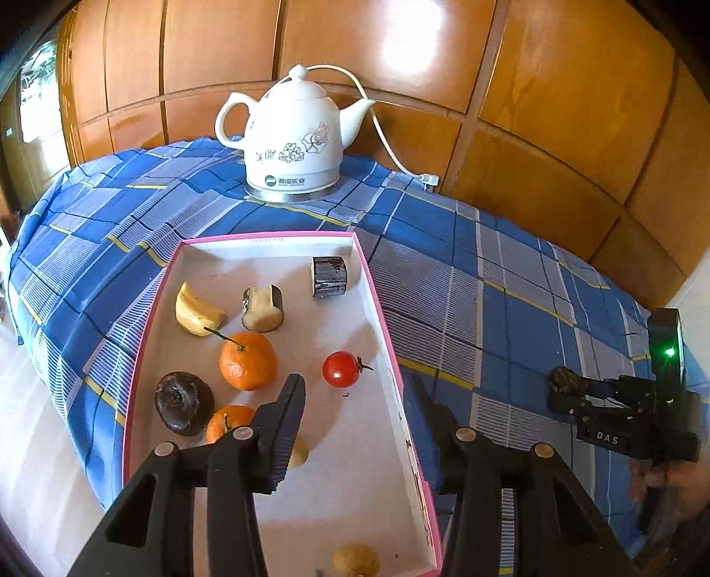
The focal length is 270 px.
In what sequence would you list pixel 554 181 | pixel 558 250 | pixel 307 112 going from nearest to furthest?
pixel 307 112, pixel 554 181, pixel 558 250

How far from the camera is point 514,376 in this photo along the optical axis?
0.231 m

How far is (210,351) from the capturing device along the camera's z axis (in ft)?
0.645

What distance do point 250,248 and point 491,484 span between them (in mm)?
275

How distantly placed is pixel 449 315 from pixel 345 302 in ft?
0.354

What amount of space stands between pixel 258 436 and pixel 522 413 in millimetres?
235

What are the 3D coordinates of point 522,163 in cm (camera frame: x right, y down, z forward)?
(31.2, -26.9, 37.8)

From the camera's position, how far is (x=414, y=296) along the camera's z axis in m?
0.273

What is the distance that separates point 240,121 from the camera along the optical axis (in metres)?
0.480

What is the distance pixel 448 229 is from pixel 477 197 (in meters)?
0.167

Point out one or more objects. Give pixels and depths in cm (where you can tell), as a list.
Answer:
- white electric kettle (295, 142): 29.5 cm
- red cherry tomato (341, 369): 18.2 cm
- dark round fruit (183, 402): 14.6 cm
- pink-rimmed tray (373, 302): 21.9 cm
- tangerine (247, 361): 16.4 cm
- wood-panelled wall (555, 89)

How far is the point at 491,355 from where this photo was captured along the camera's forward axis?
0.797 feet

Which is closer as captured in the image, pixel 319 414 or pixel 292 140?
pixel 319 414

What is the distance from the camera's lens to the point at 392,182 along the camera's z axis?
1.479 ft

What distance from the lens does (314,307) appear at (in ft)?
0.790

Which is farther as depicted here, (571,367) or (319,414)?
(571,367)

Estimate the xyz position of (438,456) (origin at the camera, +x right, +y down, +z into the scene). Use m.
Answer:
(0.025, 0.043, 0.069)

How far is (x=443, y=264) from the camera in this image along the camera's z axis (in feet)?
1.040
